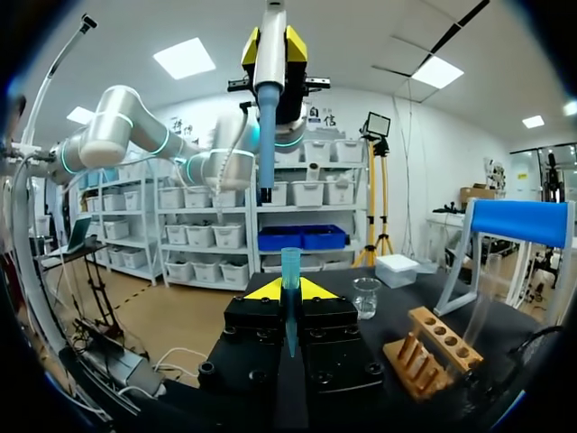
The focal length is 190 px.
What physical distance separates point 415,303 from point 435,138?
3.125 meters

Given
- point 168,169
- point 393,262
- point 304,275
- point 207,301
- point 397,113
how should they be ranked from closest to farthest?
point 393,262 < point 304,275 < point 207,301 < point 168,169 < point 397,113

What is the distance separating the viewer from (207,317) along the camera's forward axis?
4.628 feet

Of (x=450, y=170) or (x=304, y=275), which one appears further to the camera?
(x=450, y=170)

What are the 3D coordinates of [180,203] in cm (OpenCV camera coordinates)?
(-126.1, -8.3, 189.1)

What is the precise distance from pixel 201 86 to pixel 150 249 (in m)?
2.347

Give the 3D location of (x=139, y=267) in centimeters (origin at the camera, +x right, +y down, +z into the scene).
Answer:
(-223.4, 82.7, 201.9)

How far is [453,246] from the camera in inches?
88.75

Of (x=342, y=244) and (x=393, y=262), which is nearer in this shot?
(x=393, y=262)

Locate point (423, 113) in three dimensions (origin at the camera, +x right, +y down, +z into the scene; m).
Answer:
(2.147, -1.599, 2.267)

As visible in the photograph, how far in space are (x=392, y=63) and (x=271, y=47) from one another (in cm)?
246.0

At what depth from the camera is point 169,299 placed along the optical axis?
159.8cm

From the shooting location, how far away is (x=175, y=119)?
228.0 centimetres

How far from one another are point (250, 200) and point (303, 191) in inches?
20.51

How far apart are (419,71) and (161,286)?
4243mm

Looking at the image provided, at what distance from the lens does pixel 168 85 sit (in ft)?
5.746

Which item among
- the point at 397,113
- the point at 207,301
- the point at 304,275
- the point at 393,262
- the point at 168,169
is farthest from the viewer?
the point at 397,113

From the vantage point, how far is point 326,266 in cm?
204.2

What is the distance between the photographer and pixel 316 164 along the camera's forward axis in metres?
1.642

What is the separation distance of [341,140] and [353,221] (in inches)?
41.10

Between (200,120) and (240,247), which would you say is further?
(200,120)

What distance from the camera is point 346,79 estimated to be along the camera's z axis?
80.47 inches

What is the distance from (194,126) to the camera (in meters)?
2.288
